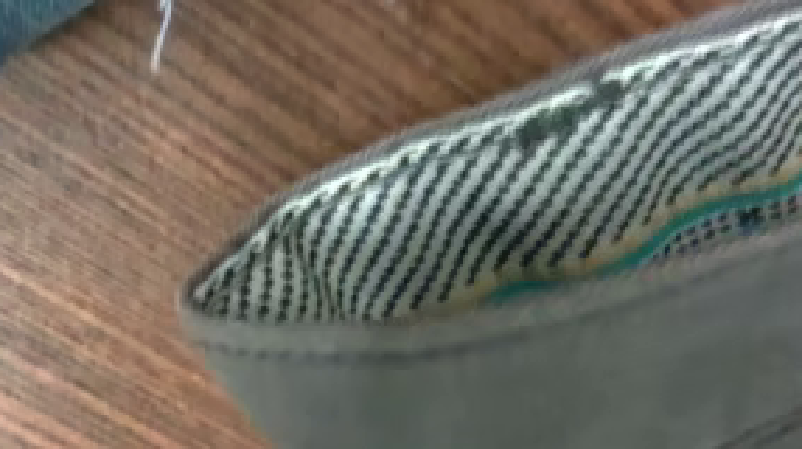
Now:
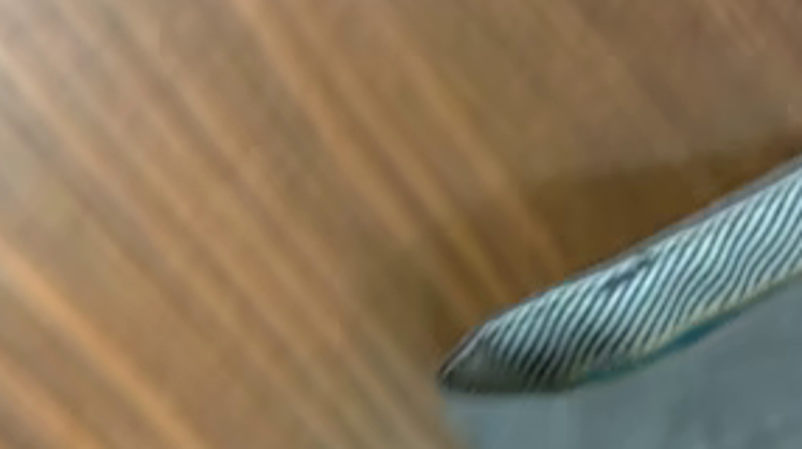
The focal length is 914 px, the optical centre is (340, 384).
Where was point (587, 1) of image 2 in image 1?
out of view
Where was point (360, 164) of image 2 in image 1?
out of view
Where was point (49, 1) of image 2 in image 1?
out of view
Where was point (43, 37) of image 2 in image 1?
out of view
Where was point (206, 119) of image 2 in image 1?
out of view
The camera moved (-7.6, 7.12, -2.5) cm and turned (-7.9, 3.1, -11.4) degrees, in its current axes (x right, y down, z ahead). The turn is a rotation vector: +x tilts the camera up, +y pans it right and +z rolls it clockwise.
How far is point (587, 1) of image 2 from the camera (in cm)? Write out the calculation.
Same point in image 1: out of view, so can't triangulate
Depth by eye ≈ 14.9 cm
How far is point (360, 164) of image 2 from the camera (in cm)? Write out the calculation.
Same point in image 1: out of view, so can't triangulate
Depth by eye ≈ 16.1 cm
